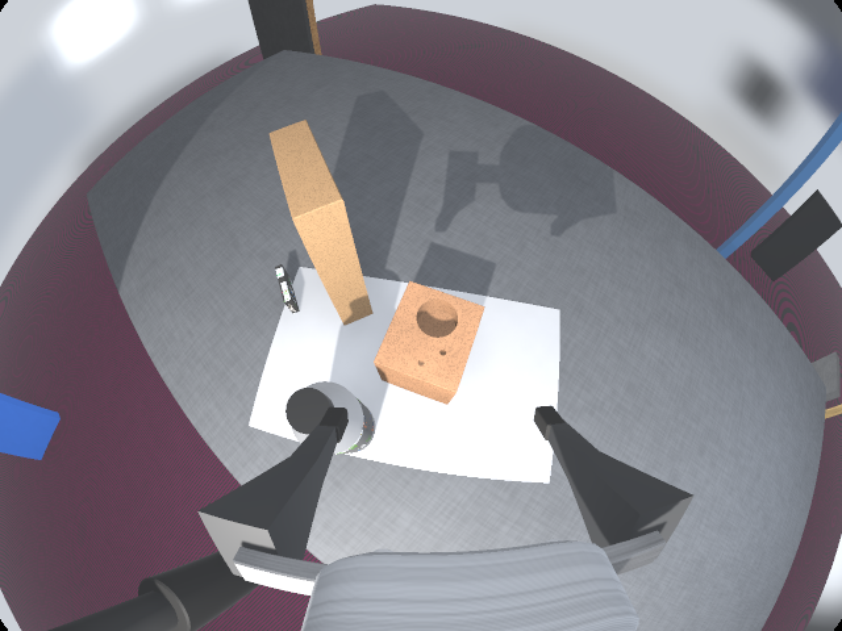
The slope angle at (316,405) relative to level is 0 deg.
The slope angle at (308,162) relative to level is 0 deg.
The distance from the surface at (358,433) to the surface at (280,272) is 21.3 cm.
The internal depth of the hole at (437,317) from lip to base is 2.1 cm.
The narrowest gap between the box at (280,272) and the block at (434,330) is 12.2 cm.
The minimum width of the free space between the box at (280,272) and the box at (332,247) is 4.2 cm.
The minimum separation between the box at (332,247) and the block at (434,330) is 3.8 cm.
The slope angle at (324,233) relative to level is 90 deg.
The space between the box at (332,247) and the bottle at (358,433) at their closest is 8.3 cm.
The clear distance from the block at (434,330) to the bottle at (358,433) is 3.2 cm.
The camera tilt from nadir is 24 deg.
